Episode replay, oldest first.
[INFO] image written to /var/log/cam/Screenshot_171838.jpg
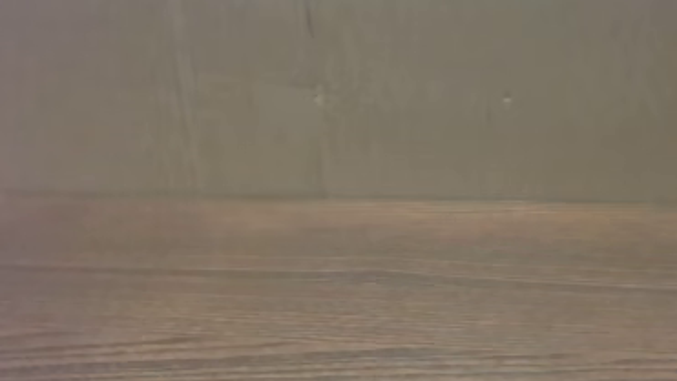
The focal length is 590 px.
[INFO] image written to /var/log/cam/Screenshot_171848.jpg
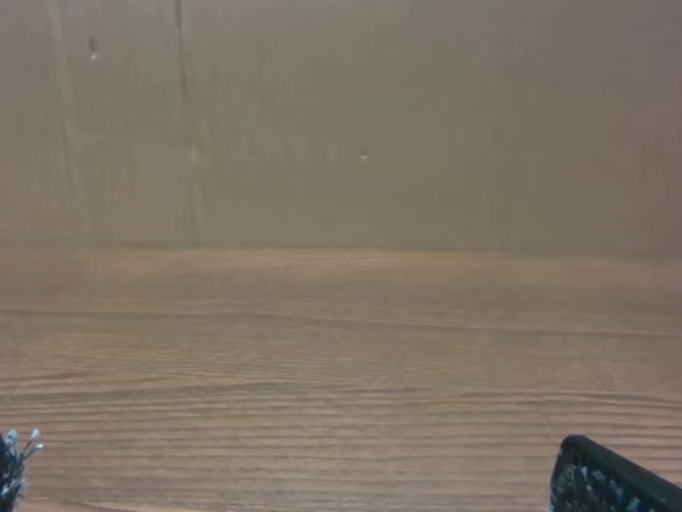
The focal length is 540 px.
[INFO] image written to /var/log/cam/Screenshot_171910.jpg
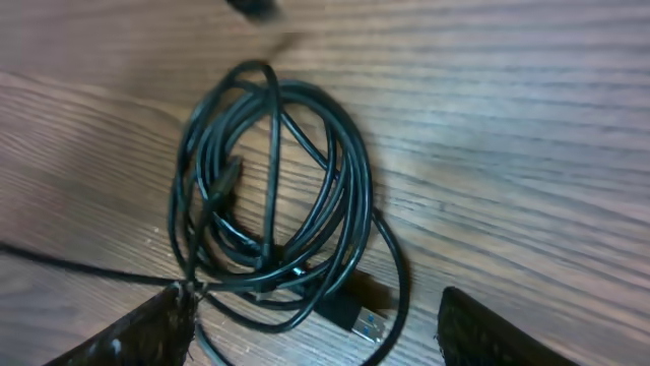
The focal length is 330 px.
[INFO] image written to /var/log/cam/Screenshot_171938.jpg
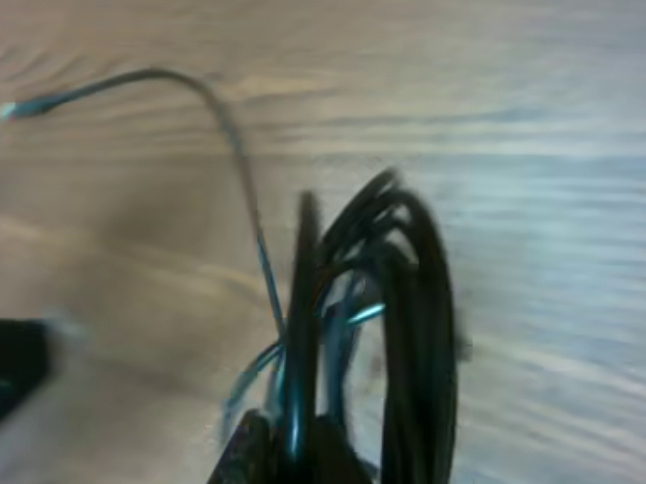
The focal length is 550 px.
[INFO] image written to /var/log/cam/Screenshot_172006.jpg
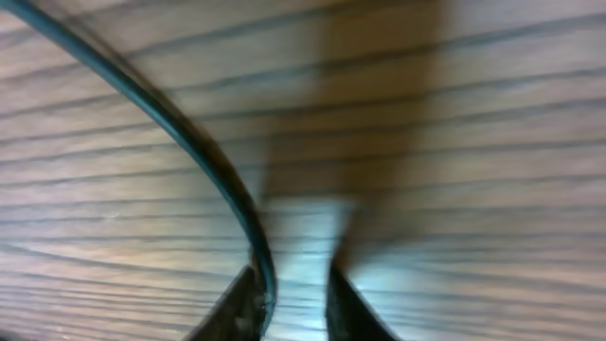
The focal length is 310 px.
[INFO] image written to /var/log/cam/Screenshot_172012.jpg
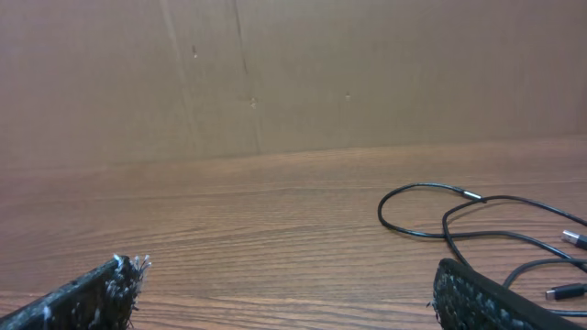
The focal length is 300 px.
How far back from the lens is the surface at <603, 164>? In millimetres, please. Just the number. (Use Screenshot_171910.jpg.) 140
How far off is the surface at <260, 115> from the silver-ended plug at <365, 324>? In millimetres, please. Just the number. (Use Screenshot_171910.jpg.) 127
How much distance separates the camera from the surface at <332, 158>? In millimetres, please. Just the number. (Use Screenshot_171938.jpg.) 317
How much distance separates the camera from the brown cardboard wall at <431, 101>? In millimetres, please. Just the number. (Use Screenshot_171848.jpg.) 579
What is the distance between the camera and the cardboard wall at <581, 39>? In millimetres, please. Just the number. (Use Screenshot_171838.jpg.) 544
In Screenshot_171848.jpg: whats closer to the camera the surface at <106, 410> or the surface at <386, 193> surface at <106, 410>
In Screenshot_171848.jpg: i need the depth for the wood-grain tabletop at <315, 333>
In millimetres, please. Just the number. 470
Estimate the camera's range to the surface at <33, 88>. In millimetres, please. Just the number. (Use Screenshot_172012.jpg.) 660
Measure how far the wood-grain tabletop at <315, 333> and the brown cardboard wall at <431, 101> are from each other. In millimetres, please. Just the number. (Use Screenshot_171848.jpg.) 281
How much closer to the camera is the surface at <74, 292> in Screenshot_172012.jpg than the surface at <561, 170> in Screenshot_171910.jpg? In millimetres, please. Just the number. 75
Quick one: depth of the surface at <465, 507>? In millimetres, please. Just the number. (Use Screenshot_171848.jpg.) 309
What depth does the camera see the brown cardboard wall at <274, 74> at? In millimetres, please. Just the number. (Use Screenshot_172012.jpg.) 586
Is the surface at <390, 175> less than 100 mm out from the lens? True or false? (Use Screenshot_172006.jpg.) True
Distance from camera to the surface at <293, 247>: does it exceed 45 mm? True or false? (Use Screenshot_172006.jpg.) True
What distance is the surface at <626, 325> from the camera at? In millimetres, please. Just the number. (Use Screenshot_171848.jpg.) 497
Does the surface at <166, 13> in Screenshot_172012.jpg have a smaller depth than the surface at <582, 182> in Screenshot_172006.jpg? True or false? False
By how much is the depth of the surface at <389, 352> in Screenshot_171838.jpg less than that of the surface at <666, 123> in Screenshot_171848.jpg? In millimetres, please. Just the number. 188
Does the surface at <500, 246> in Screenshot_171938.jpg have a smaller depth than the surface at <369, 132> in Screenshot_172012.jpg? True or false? True
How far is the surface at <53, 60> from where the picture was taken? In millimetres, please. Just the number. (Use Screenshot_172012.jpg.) 626
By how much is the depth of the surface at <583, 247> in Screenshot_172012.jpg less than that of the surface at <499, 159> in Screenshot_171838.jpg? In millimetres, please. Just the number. 292
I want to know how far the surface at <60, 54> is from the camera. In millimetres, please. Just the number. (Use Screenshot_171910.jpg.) 254
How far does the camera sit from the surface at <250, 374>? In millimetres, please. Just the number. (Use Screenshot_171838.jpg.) 397
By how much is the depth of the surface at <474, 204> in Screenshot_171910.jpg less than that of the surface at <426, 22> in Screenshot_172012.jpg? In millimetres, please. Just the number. 359
